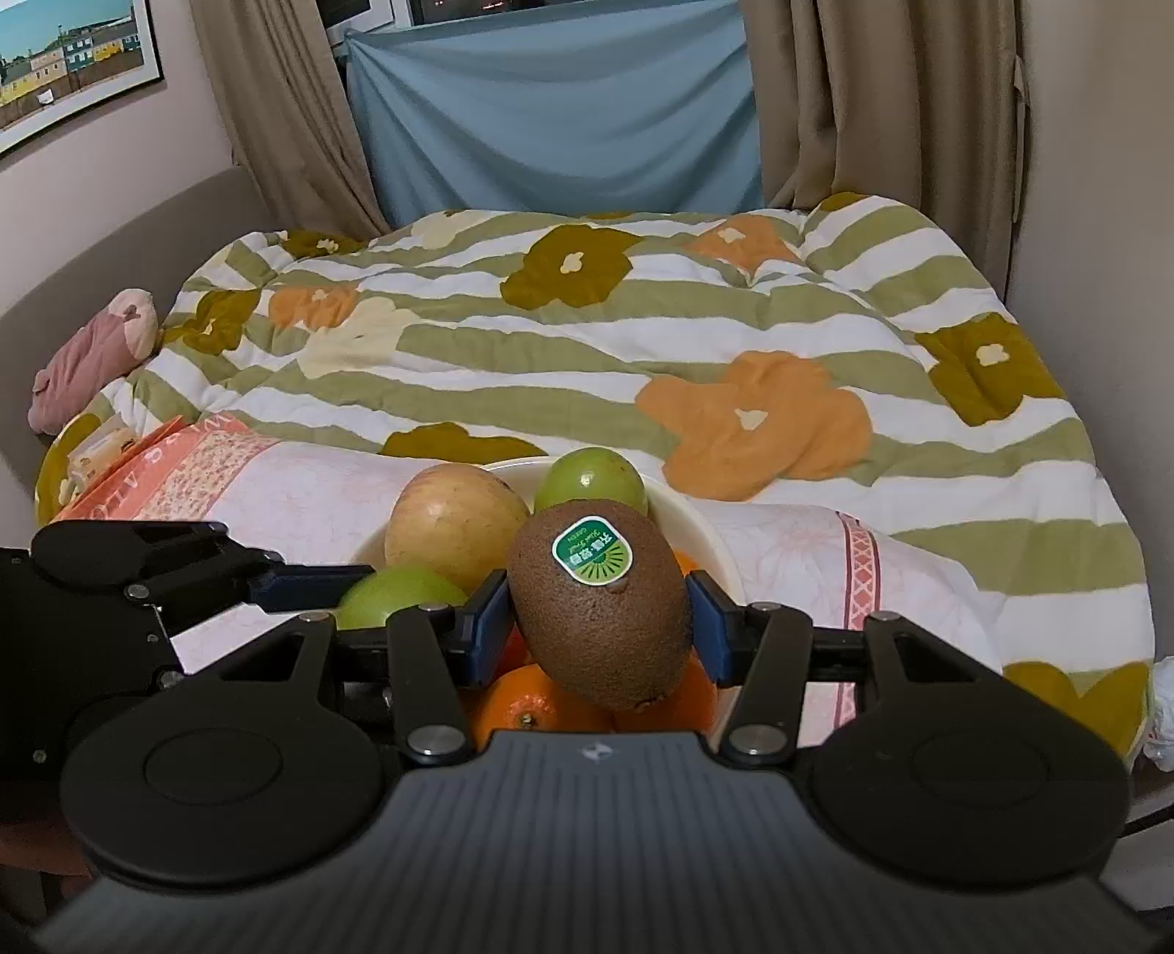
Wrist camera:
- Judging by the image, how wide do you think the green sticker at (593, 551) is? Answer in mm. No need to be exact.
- 16 millimeters or so.
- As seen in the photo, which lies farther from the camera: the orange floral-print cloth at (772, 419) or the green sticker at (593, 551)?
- The orange floral-print cloth sits farther back.
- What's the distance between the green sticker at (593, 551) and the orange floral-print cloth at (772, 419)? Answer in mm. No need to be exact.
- I get 520 millimeters.
